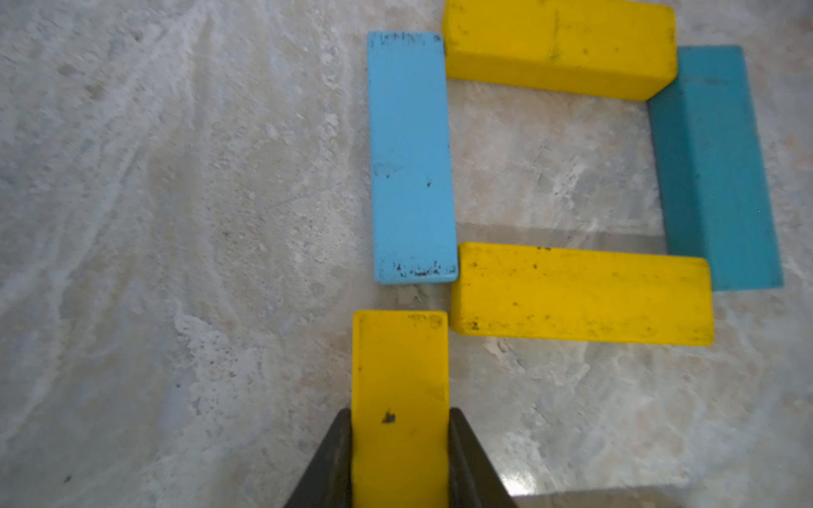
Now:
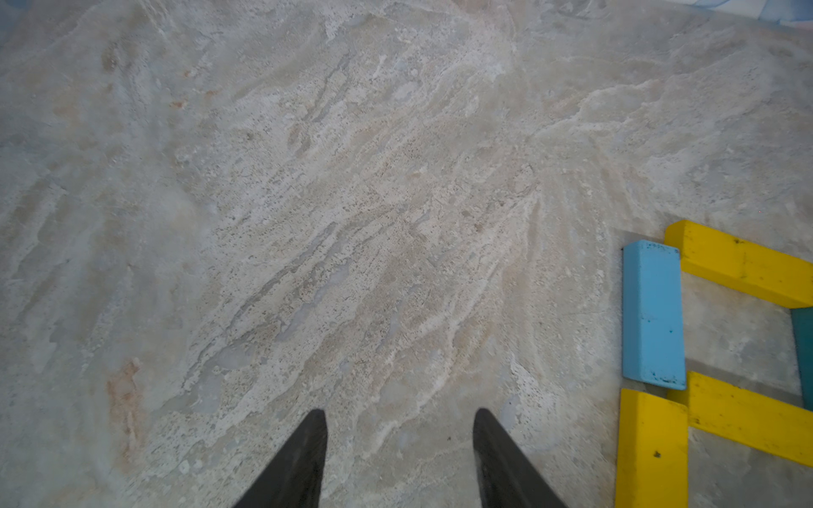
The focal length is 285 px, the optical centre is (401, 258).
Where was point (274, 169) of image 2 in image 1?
out of view
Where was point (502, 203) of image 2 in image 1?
[139, 36]
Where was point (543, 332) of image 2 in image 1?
[231, 249]
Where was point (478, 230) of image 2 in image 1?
[94, 96]
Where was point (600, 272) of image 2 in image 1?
[331, 118]
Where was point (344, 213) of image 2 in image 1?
out of view
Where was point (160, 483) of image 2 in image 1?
out of view
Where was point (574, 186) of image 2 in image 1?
out of view
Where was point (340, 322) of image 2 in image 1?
out of view
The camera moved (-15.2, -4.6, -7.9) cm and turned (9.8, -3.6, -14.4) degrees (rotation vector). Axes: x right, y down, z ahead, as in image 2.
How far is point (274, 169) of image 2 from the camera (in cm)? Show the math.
Match in image 1: out of view, so can't triangulate
Depth ≈ 21.2 cm
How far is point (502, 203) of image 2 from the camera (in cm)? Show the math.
Match in image 1: (139, 36)
Lens distortion: small, but non-square pixels can throw off triangulation
Depth ≈ 21.3 cm
